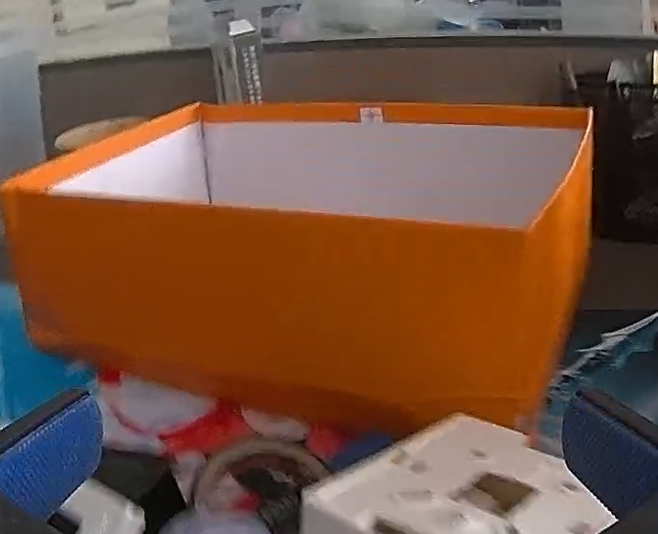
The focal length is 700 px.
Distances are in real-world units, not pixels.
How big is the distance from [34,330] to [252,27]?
12.35 inches

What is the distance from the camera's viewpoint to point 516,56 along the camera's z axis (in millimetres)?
553

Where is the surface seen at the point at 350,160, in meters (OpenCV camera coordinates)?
(0.014, -0.071, 0.475)

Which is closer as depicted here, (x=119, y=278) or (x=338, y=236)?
(x=338, y=236)

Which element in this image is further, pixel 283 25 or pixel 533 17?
pixel 283 25

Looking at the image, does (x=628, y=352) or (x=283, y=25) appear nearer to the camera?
(x=628, y=352)

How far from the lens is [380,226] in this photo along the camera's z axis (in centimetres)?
26.1

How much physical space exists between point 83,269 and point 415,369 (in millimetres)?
177

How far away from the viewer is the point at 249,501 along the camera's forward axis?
0.228 meters

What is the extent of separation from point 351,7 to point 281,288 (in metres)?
0.383

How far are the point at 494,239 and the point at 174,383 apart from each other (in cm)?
18.4

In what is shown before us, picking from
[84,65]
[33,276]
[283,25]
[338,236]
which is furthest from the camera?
[84,65]

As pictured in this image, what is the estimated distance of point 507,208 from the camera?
0.439 metres

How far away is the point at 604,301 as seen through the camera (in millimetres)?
403

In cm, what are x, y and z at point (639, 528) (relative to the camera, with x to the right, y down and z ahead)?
(3.3, 2.8, 6.8)

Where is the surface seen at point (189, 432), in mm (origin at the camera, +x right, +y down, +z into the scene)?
(-65, 78, 324)

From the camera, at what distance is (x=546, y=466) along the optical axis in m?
0.221

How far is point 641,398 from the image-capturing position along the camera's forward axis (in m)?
0.307

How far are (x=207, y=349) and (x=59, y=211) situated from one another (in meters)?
0.103

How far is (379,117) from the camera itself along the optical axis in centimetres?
45.4

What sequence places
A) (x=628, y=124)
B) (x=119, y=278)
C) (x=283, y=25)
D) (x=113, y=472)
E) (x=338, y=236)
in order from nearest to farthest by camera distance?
(x=113, y=472)
(x=338, y=236)
(x=119, y=278)
(x=628, y=124)
(x=283, y=25)

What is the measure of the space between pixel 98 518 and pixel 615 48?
0.508 meters

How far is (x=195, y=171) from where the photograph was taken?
1.728ft
